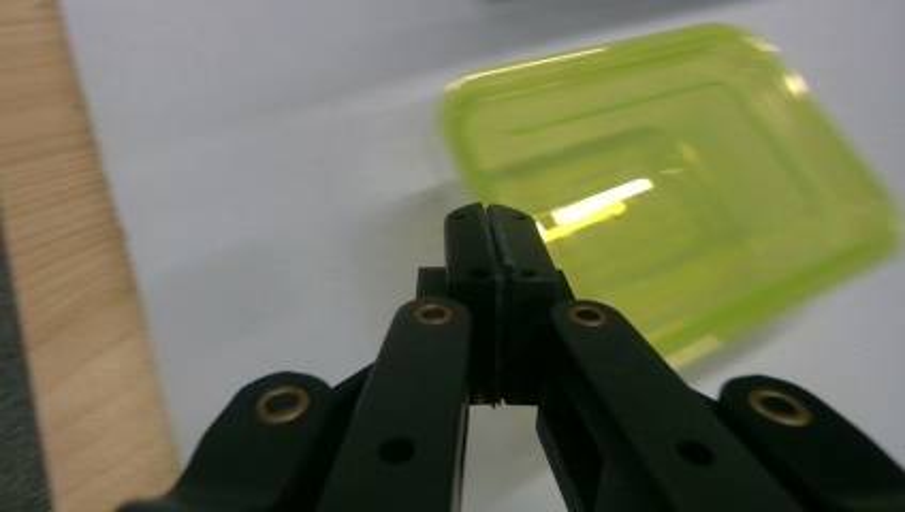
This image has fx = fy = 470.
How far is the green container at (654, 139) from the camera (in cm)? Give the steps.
Physical size: about 15.8 cm
Opposite edges: (599, 47), (753, 328)
Size in pixels = sqrt((753 - 599)^2 + (328 - 47)^2) = 320 px
Distance from the camera = focal length * physical size / size in pixels = 470 * 15.8 / 320 = 23.2 cm
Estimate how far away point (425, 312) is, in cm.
8.0
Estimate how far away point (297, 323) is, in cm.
16.2
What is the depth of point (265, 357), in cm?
15.5
